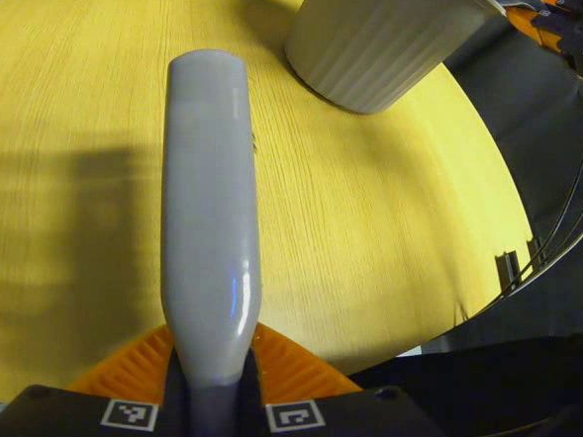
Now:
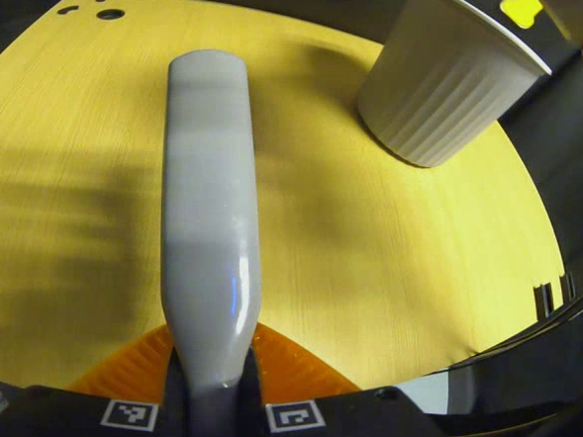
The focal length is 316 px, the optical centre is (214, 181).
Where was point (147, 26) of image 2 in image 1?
out of view
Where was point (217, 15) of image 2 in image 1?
out of view
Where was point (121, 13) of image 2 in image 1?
out of view
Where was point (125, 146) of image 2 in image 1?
out of view
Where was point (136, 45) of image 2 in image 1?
[25, 19]
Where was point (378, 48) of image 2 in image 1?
out of view
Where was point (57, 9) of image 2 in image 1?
out of view
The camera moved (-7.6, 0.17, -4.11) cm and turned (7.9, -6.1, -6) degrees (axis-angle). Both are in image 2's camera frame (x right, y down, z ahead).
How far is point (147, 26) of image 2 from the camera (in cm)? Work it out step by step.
Match in image 1: out of view, so can't triangulate
Estimated depth ≈ 45.0 cm
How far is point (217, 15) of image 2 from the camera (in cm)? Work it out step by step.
Match in image 1: out of view, so can't triangulate
Estimated depth ≈ 50.9 cm
